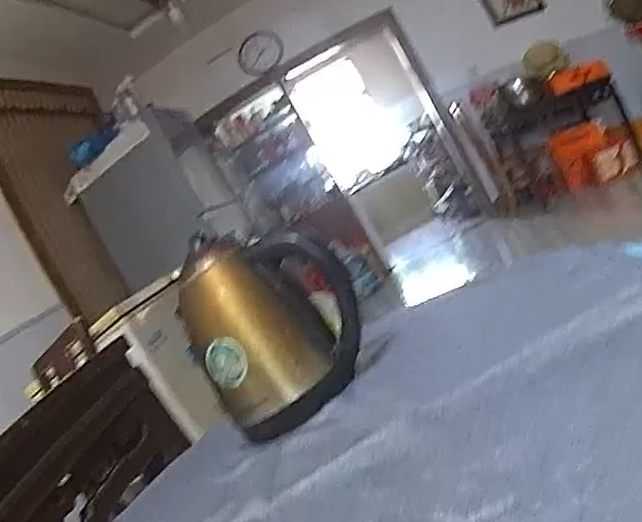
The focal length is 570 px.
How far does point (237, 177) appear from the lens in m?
4.047

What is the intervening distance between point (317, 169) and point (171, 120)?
1662mm

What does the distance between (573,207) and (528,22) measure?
5.858 ft

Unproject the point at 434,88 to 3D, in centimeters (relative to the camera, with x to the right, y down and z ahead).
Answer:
(81.0, -139.7, 439.5)

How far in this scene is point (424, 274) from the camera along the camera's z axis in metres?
3.682

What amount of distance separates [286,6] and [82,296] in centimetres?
287.8

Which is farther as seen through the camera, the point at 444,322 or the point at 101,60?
the point at 101,60

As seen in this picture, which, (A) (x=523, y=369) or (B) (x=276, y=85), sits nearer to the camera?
(A) (x=523, y=369)

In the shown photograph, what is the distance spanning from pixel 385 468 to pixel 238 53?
15.110 feet

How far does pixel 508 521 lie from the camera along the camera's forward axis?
25.1 cm

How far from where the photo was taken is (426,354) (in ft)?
1.794

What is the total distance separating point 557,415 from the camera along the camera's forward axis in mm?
313

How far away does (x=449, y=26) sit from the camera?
4287mm

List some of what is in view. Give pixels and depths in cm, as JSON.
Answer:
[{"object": "black handle", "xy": [344, 292], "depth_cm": 60.5}]

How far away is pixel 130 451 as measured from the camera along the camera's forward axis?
0.962m

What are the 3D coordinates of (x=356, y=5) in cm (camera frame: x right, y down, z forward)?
(13.9, -208.7, 434.0)

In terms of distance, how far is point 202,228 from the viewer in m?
3.015

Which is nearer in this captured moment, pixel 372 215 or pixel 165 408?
pixel 165 408
